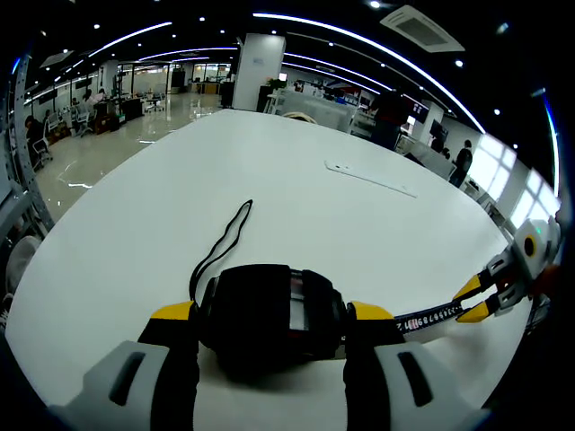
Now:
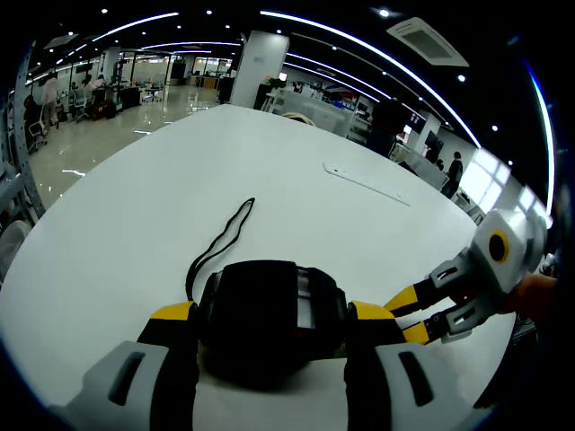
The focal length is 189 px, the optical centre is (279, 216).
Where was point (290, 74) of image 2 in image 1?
[290, 74]
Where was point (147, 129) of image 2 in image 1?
[151, 139]
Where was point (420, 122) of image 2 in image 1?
[423, 112]
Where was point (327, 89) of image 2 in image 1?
[328, 86]
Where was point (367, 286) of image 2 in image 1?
[371, 283]
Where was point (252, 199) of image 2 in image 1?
[250, 201]
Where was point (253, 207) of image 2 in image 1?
[252, 209]
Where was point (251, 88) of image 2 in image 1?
[252, 91]
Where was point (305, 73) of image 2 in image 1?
[304, 71]
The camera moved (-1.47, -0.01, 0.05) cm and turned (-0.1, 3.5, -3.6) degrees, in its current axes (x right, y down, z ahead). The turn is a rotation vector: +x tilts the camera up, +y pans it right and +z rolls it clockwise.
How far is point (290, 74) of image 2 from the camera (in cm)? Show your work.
In image 1: (290, 74)
Lens distortion: too large to triangulate
Depth by eye ≈ 474.2 cm
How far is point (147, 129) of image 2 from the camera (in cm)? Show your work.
In image 1: (151, 139)
Lens distortion: too large to triangulate
Depth by eye ≈ 218.1 cm
